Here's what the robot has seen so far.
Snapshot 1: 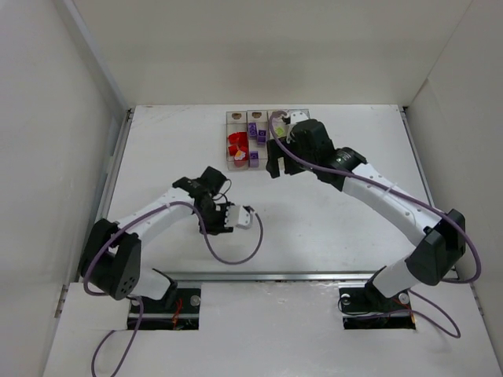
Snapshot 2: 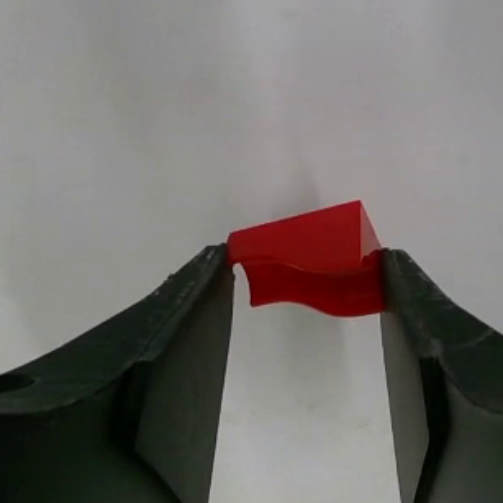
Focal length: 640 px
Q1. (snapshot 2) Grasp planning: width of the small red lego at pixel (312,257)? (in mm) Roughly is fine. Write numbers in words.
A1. thirty millimetres

